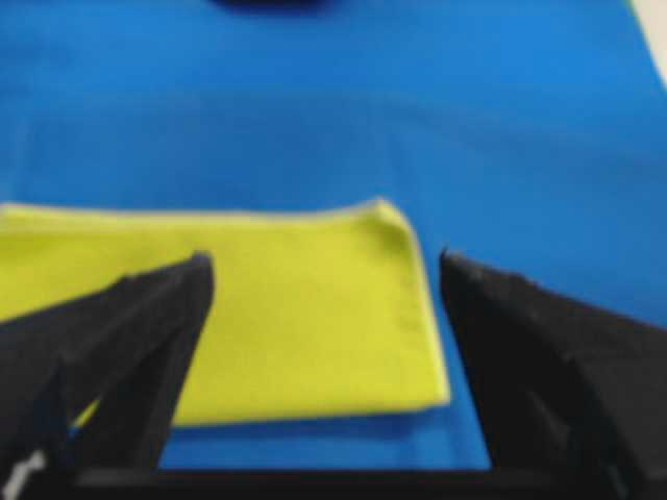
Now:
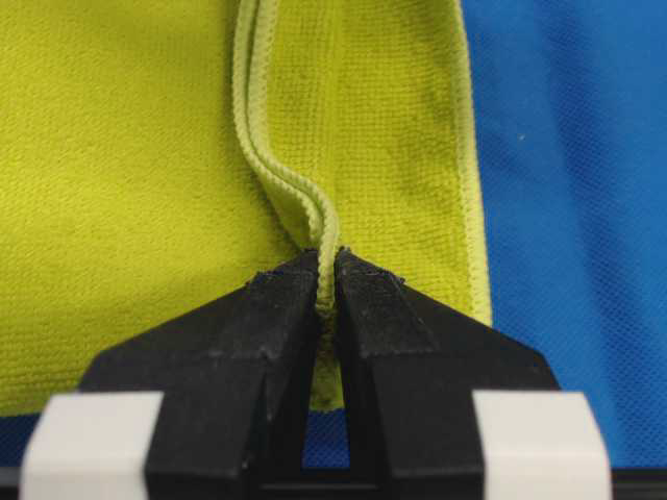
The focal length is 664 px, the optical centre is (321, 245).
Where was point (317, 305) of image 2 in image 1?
moved
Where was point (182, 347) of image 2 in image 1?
on the gripper
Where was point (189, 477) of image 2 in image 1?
on the gripper
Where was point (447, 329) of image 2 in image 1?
on the gripper
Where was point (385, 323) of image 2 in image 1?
on the gripper
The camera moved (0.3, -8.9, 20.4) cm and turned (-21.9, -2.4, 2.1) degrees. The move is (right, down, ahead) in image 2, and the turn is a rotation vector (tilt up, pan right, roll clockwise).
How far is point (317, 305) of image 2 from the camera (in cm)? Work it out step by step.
Match in image 1: it moved, so can't triangulate
Estimated depth ≈ 14.6 cm
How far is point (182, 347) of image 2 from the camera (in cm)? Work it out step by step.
Match in image 1: it moves with the camera, so can't triangulate
Estimated depth ≈ 9.6 cm
